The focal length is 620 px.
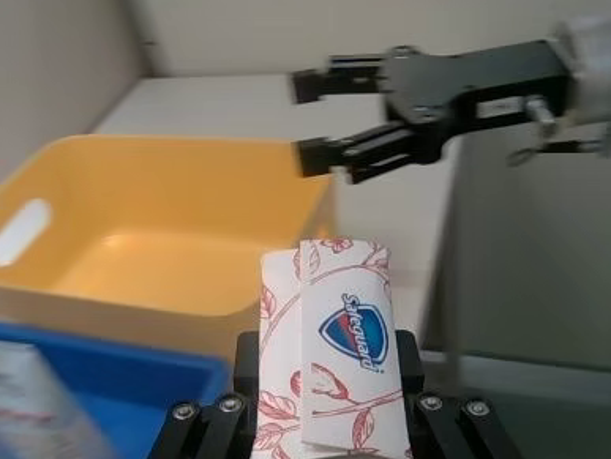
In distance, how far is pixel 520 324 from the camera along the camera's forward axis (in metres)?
1.09

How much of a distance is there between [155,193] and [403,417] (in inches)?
18.25

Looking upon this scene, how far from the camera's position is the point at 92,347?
0.43m

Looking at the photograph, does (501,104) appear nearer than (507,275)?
Yes

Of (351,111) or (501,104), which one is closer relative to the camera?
(501,104)

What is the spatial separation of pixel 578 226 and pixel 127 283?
0.68 meters

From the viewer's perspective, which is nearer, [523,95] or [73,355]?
[523,95]

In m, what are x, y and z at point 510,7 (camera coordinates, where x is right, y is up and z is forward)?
(0.244, 0.263, 0.761)

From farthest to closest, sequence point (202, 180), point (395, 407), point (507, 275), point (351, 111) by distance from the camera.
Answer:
1. point (507, 275)
2. point (351, 111)
3. point (202, 180)
4. point (395, 407)

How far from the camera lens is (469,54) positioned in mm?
353

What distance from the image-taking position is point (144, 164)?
557 mm

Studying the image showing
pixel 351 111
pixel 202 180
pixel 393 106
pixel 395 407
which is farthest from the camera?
pixel 351 111

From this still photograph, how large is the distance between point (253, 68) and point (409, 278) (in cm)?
47.5

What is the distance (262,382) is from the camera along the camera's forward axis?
0.15m

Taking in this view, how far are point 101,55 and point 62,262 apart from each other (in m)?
0.38

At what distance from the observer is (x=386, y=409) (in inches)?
5.66

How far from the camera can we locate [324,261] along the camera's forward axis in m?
0.16

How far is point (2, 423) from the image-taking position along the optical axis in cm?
33.6

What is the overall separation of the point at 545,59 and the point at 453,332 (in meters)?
0.82

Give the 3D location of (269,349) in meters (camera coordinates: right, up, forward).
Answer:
(-0.009, -0.030, 0.155)

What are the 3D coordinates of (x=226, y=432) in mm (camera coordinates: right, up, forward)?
(-18, -47, 141)

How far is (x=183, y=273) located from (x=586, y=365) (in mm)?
862

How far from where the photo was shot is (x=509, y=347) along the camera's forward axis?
1.14 m
